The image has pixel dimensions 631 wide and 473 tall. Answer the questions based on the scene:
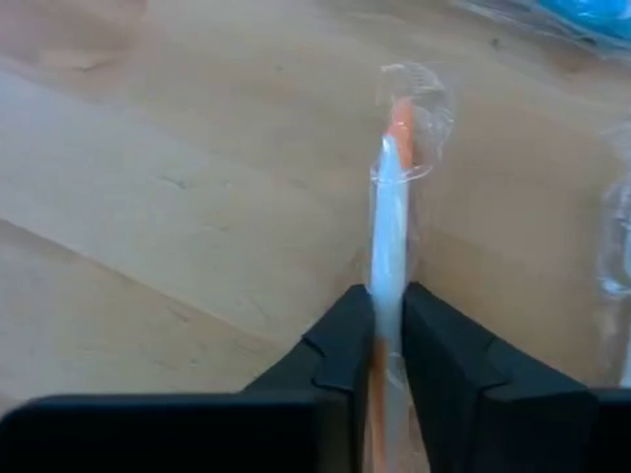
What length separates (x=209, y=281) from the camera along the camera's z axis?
114 millimetres

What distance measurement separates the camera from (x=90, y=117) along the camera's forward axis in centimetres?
12.8

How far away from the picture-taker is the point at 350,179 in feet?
0.351

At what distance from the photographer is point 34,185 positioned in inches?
5.13

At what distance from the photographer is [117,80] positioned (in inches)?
5.01

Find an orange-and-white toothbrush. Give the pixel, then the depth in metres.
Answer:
[392, 185], 0.103 metres

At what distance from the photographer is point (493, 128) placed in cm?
9.9

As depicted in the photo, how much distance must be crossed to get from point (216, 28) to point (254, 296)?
0.245 ft

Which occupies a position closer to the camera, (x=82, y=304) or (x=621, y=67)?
(x=621, y=67)

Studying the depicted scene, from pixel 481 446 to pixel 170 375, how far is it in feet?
0.267

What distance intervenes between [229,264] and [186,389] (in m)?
0.033

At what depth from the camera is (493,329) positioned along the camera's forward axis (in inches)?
3.72

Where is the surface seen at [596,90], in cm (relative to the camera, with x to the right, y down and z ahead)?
(6.6, -3.4, 9.4)

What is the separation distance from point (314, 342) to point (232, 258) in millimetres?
46

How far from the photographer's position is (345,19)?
11.2 centimetres

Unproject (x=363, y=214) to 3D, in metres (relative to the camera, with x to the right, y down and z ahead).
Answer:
(0.012, -0.005, 0.105)

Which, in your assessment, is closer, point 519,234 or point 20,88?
point 519,234

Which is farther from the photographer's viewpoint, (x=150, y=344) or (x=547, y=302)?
(x=150, y=344)
